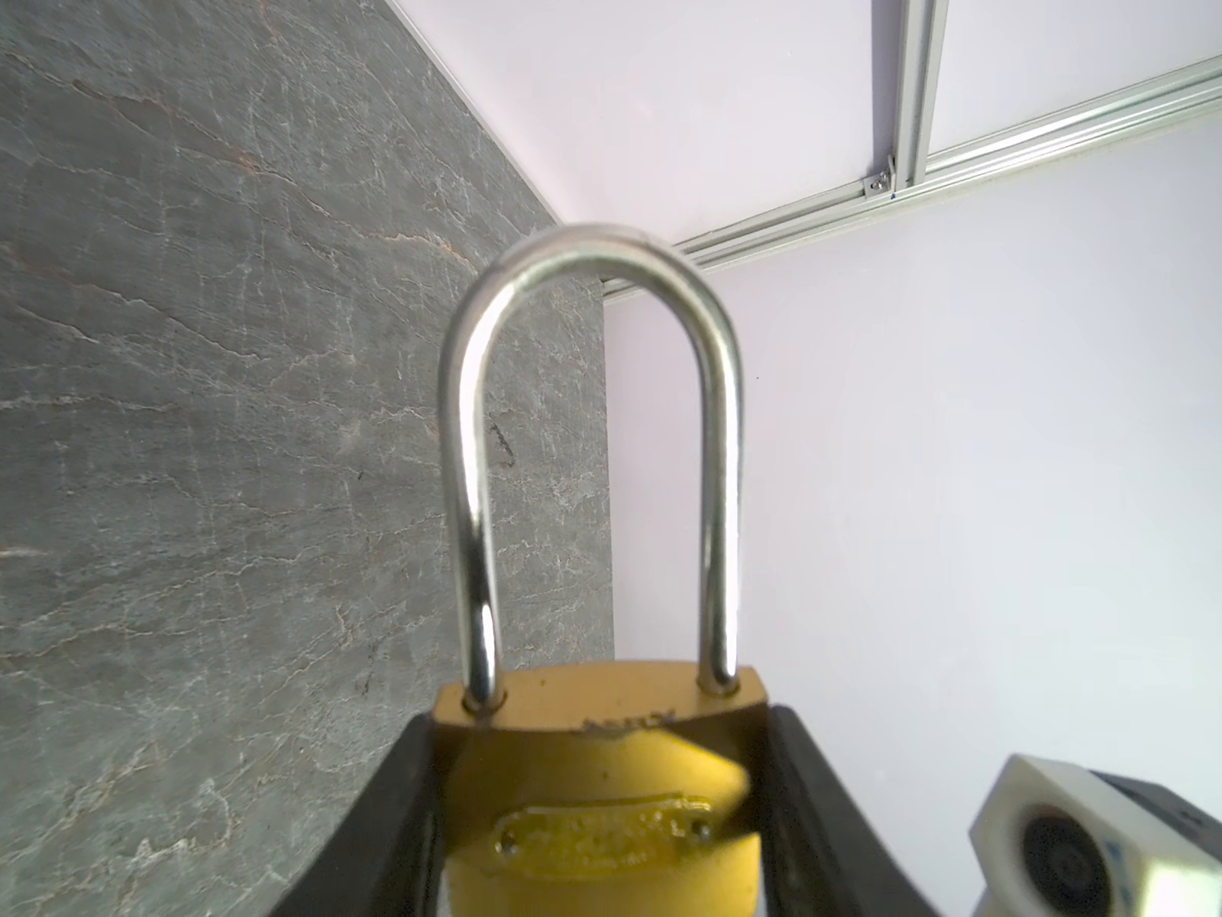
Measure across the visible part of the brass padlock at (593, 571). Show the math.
Physical size ≈ 4.5 cm
Edges: (454, 571), (738, 571)
Size in the image = 738 − 454 = 284 px
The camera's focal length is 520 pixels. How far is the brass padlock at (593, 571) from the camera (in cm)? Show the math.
Depth = focal length × physical size ÷ size in the image = 520 × 4.5 ÷ 284 = 8.2 cm
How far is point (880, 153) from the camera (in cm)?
59.4
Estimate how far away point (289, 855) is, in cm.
24.4
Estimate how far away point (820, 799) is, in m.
0.071
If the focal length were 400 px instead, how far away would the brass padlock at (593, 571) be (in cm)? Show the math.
Depth = focal length × physical size ÷ size in the image = 400 × 4.5 ÷ 284 = 6.3 cm
